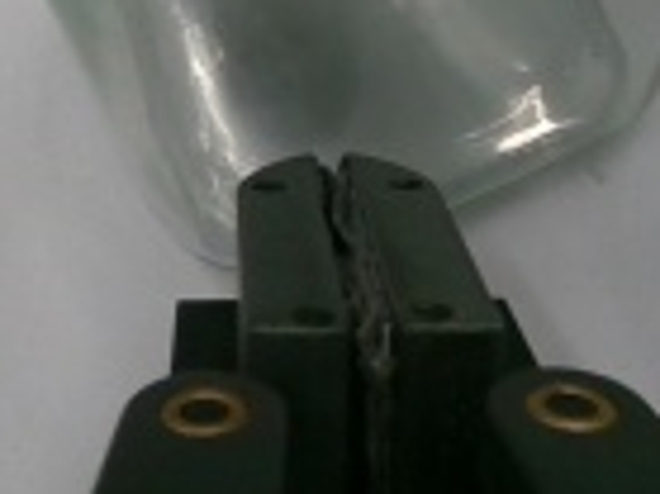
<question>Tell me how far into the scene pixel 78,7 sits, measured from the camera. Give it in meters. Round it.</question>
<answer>Pixel 78,7 is at a depth of 0.15 m.</answer>
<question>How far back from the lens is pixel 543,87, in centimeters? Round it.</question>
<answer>The distance from the camera to pixel 543,87 is 14 cm.</answer>
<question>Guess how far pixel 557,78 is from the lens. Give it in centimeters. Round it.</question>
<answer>From the viewpoint of this photo, pixel 557,78 is 14 cm away.</answer>
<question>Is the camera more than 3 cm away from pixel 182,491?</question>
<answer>yes</answer>
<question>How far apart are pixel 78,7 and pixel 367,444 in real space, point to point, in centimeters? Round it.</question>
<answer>The distance of pixel 78,7 from pixel 367,444 is about 10 cm.</answer>
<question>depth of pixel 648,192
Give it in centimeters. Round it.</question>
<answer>The depth of pixel 648,192 is 14 cm.</answer>
